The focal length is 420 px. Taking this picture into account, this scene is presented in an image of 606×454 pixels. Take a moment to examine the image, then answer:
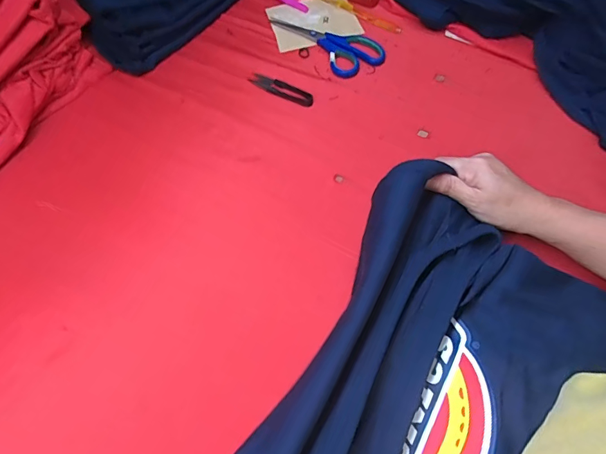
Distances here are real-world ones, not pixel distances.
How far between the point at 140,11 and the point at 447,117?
1.391 ft

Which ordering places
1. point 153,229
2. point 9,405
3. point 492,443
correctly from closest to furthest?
point 492,443 < point 9,405 < point 153,229

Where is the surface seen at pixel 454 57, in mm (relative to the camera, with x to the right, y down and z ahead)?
(205, -229, 571)

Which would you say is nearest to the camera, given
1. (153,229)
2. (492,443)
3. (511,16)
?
(492,443)

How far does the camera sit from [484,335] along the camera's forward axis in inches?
15.19

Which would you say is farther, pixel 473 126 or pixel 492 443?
pixel 473 126

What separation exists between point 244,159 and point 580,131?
399 mm

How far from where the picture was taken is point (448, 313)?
1.283ft

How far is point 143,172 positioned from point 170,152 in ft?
0.13

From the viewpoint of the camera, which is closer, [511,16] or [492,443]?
[492,443]

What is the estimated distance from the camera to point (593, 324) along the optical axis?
0.38 meters

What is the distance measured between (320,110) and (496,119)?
217 mm

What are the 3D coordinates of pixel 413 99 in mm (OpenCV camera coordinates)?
(141, -162, 538)

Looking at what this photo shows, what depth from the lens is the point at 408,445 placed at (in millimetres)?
351

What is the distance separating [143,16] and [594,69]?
1.858 feet

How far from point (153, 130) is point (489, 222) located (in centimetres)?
41.6

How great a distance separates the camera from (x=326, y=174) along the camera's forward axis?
1.610 feet

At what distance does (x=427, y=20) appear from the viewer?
0.60 meters

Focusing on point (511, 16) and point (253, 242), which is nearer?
point (253, 242)

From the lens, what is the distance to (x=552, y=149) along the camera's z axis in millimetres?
491

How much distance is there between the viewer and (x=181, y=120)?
551 millimetres

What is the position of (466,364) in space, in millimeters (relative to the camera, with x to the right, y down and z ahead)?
(147, 124, 380)

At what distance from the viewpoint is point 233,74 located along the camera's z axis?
0.59 meters
